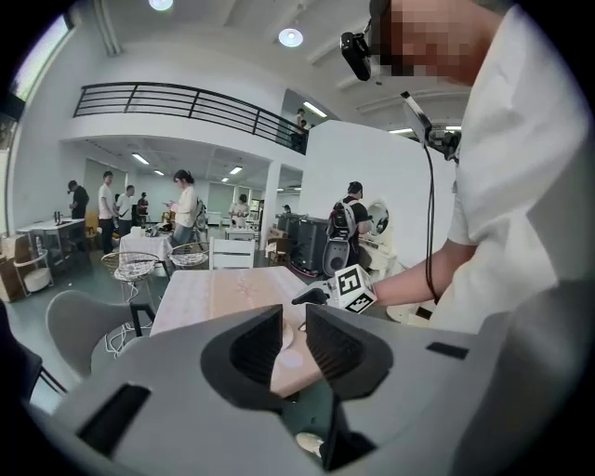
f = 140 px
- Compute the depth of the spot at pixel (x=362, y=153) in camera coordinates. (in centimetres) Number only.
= 215.5
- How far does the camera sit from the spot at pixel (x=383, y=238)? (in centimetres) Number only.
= 192.7
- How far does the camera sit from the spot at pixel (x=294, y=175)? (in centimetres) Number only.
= 371.6
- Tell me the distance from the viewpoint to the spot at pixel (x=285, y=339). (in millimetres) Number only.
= 345
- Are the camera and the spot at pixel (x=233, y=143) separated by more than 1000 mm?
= Yes
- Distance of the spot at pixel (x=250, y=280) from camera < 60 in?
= Yes
